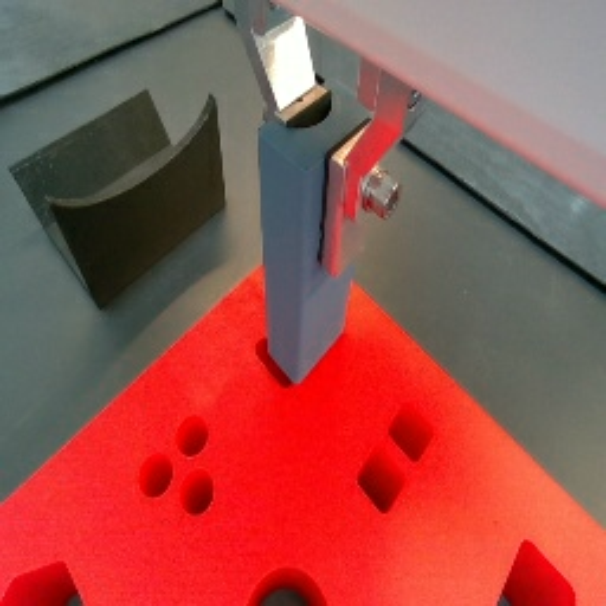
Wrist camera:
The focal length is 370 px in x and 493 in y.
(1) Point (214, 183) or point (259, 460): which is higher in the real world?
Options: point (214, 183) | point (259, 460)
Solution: point (259, 460)
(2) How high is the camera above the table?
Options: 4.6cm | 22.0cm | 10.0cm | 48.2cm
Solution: 22.0cm
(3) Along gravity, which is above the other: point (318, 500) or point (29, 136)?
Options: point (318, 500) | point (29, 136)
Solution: point (318, 500)
